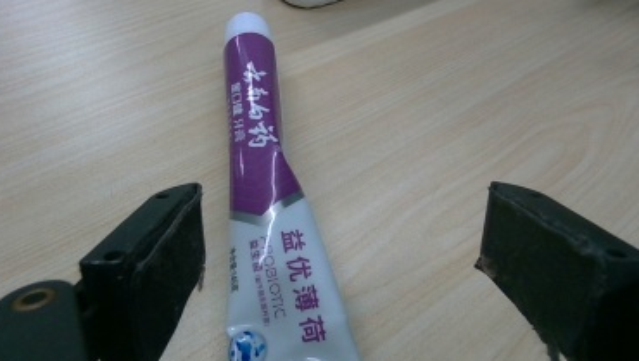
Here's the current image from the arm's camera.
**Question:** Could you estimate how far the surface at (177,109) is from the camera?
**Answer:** 8.1 in

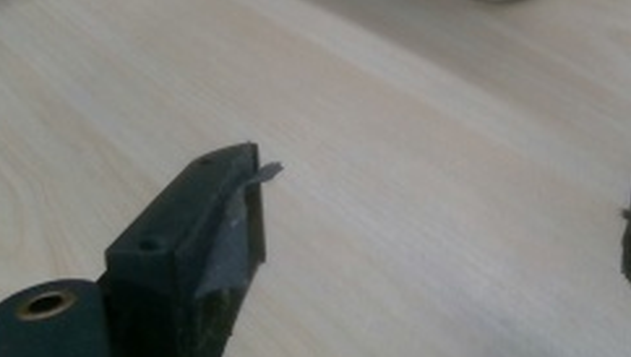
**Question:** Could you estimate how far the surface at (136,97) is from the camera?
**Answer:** 9.4 in

